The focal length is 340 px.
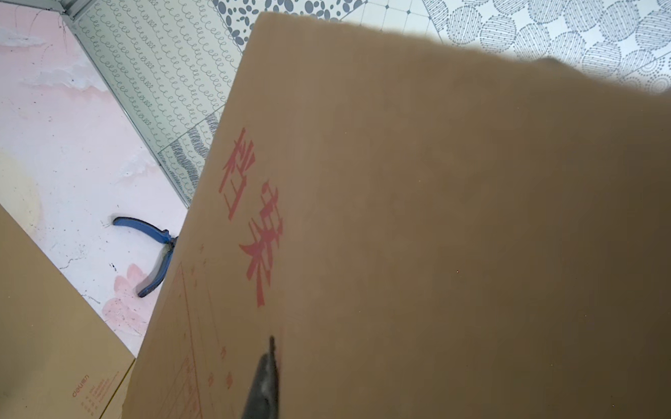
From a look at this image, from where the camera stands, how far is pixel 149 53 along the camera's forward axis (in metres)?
0.670

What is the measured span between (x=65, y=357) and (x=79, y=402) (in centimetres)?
4.8

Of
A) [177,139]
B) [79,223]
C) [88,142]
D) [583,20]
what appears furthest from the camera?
[177,139]

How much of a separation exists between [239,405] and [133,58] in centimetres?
80.4

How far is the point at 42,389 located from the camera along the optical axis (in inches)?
12.89

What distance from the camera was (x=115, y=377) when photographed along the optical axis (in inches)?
16.08

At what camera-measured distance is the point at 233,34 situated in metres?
0.657

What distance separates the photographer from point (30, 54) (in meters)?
0.464

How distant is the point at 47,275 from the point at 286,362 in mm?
450

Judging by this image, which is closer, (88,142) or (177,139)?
(88,142)

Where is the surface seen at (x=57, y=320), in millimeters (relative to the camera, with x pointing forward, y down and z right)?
(365, 124, -328)

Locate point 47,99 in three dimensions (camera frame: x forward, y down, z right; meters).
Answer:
(0.465, -0.163, -0.457)

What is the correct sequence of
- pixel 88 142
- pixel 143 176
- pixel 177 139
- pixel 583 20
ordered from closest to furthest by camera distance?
pixel 88 142 → pixel 143 176 → pixel 583 20 → pixel 177 139

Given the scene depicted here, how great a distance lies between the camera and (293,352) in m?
0.078

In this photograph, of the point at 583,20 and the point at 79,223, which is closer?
the point at 79,223

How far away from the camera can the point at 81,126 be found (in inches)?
20.07

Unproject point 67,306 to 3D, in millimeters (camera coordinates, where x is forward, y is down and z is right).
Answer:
(382, 113, -330)

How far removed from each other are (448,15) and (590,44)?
246 mm

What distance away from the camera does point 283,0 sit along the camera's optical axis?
0.636 metres

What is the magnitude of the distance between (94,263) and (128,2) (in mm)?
530

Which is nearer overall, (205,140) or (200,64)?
(200,64)

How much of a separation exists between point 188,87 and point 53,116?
0.284 metres

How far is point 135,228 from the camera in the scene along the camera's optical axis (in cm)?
53.4
